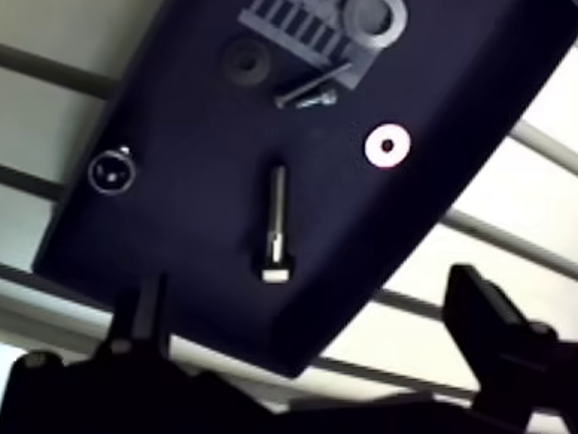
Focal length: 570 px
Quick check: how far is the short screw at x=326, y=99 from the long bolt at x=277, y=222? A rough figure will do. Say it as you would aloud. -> five centimetres
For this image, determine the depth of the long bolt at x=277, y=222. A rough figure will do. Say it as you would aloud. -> twenty-two centimetres
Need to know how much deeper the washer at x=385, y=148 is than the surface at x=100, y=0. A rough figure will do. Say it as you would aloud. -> four centimetres
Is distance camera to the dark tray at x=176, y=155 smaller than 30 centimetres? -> yes
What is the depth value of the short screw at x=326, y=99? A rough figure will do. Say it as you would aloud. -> twenty centimetres
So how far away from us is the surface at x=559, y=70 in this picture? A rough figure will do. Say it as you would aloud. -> twenty-two centimetres
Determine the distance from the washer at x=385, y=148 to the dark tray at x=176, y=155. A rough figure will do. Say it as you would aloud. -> eight centimetres
